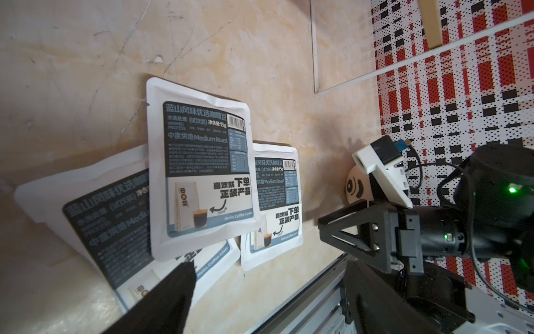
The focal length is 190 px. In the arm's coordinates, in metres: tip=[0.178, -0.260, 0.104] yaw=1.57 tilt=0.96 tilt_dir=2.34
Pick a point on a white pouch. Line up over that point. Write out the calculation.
White pouch: at (204, 208)
Spot straight below the gripper: (200, 243)
Offset right in the picture ≈ 0.001 m
Offset up in the picture ≈ 0.026 m
Picture right, in the arm's axes = (cos(yaw), sin(yaw)) = (cos(1.57), sin(1.57)) = (0.001, 1.000)
Picture up, in the arm's axes = (-sin(yaw), cos(yaw)) = (-1.000, 0.001)
Move = offset right × picture right + offset up × picture up = 0.001 × (0.001, 1.000) + 0.026 × (-1.000, 0.001) = (-0.026, 0.001) m
Goal = tip + move = (0.178, -0.260) + (-0.026, 0.001) = (0.152, -0.259) m
Length of the move = √((-0.026)² + 0.001²) = 0.026 m
Lined up before moving (within 0.02 m)? 0.026 ≥ 0.02, so no
